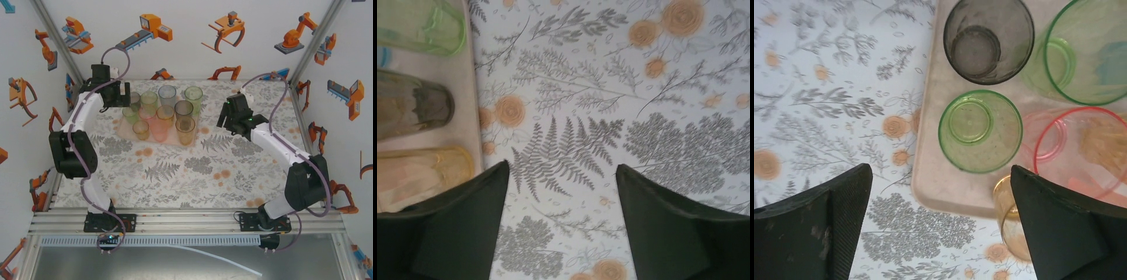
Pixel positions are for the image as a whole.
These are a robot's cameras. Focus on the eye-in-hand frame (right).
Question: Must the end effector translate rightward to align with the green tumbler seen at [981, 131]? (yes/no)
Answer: Yes

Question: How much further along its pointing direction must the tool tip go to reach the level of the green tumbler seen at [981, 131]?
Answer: ~10.5 centimeters

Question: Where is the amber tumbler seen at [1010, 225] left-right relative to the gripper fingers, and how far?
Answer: Right 6.8 centimeters

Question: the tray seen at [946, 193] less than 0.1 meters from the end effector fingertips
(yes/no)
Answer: No

